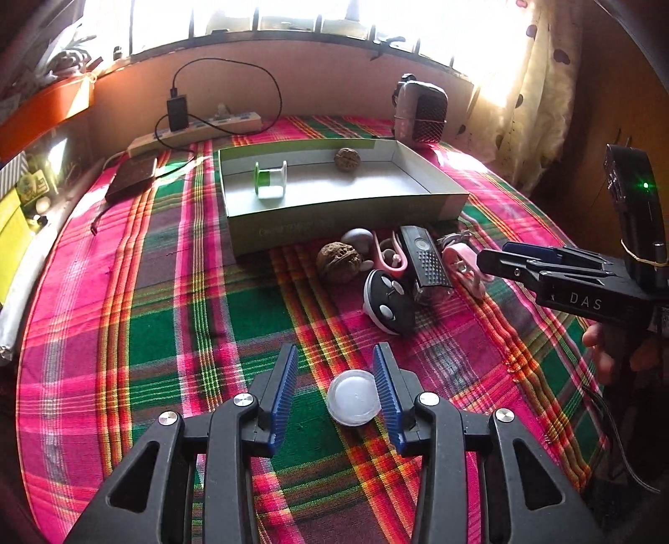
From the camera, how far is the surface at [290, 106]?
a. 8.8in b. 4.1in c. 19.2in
c. 19.2in
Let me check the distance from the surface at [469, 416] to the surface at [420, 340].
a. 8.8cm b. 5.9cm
a. 8.8cm
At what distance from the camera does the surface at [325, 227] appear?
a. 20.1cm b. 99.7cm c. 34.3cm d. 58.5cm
a. 20.1cm
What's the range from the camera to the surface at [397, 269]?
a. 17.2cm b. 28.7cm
a. 17.2cm
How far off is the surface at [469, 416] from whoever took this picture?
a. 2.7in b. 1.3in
a. 2.7in
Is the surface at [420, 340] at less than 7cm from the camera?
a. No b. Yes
a. No
